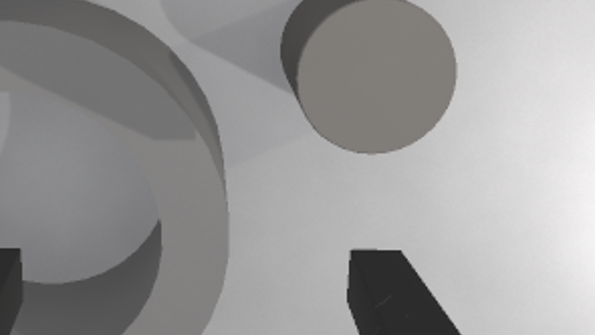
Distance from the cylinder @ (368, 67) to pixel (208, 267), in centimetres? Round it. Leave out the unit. 6
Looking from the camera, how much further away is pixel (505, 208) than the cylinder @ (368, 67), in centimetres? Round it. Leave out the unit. 6
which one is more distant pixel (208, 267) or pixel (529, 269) pixel (529, 269)
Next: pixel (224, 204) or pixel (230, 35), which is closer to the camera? pixel (224, 204)
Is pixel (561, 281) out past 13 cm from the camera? yep
